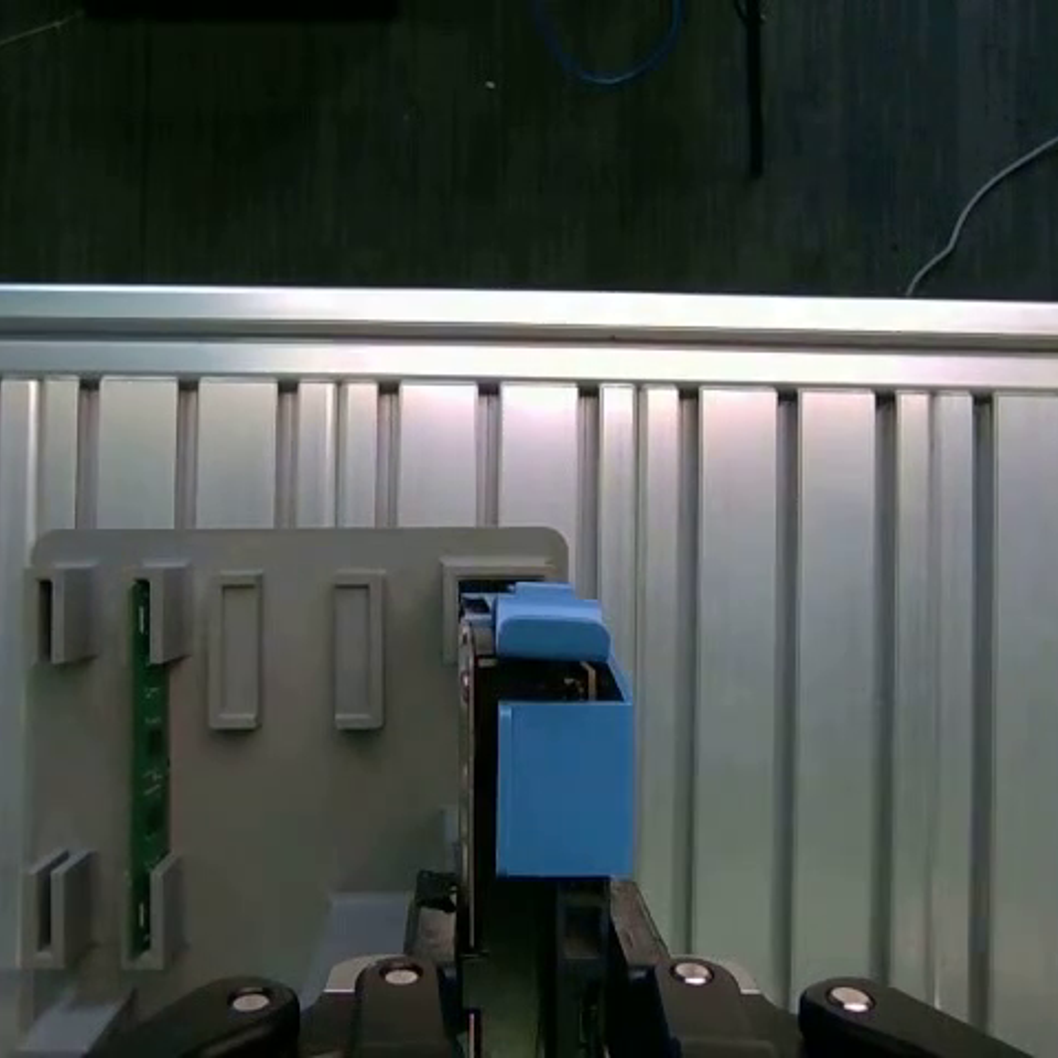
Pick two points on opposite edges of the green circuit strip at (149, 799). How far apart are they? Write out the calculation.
Actual span ≈ 13.2 cm
Endpoints: (149, 585), (149, 948)
Apparent span = 948 − 585 = 363 px
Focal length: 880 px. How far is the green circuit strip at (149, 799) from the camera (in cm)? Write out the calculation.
Distance from the camera = focal length × actual span ÷ apparent span = 880 × 13.2 ÷ 363 = 32.0 cm
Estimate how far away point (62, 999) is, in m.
0.325
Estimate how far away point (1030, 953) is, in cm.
34.5
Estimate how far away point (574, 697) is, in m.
0.134
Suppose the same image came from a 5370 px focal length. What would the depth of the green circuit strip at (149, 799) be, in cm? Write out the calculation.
Distance from the camera = focal length × actual span ÷ apparent span = 5370 × 13.2 ÷ 363 = 195.3 cm
